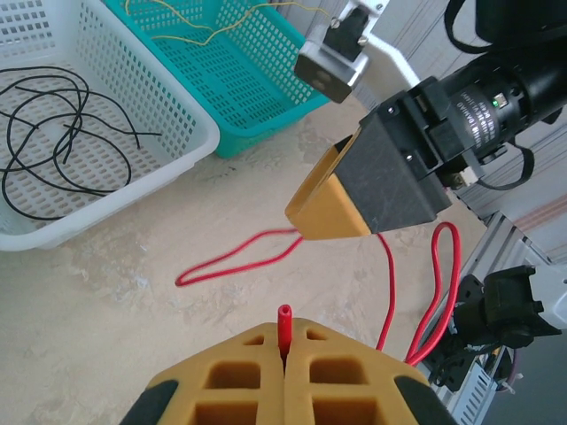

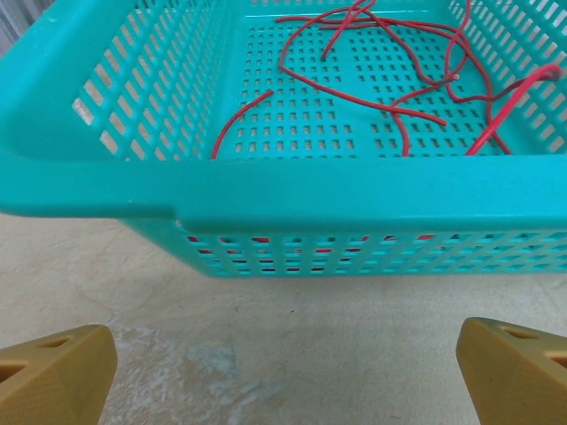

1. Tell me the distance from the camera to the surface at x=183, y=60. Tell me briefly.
The depth is 8 inches.
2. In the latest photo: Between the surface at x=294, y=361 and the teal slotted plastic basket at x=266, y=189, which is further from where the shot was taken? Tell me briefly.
The farther one is the surface at x=294, y=361.
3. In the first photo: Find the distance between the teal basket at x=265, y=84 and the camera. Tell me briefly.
Its depth is about 26 inches.
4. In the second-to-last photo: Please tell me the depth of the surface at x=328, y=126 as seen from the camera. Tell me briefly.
It's 26 inches away.
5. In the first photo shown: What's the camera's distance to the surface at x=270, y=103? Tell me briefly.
Roughly 25 inches from the viewpoint.
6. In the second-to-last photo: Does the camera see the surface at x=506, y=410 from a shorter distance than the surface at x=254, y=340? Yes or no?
no
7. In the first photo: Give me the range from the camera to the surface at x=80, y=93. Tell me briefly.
That's 20 inches.
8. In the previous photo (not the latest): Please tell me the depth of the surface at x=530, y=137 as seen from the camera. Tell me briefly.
25 inches from the camera.
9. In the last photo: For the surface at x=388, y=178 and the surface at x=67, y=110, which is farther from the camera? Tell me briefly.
the surface at x=67, y=110
